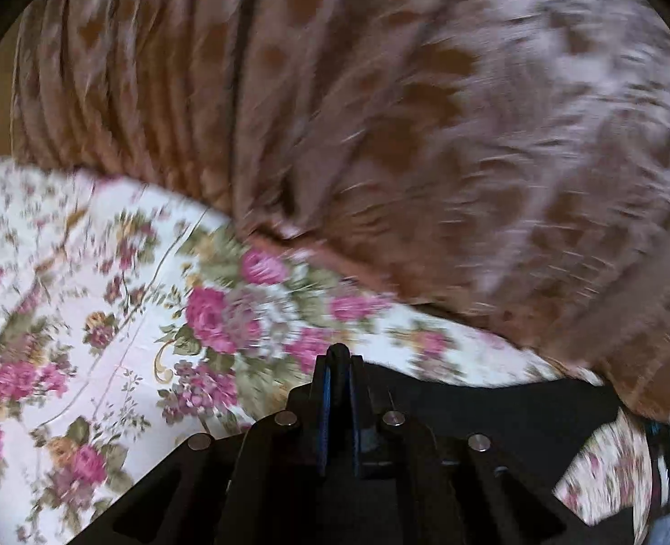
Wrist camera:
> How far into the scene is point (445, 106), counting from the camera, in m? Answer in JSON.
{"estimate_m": 0.196}
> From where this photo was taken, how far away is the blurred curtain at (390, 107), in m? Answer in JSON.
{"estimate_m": 0.216}
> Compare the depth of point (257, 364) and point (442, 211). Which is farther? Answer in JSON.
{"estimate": "point (442, 211)"}
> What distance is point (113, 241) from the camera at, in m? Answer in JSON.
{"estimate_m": 0.231}
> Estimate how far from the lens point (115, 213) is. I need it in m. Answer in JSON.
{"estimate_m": 0.246}
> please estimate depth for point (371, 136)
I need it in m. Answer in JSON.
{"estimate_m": 0.239}
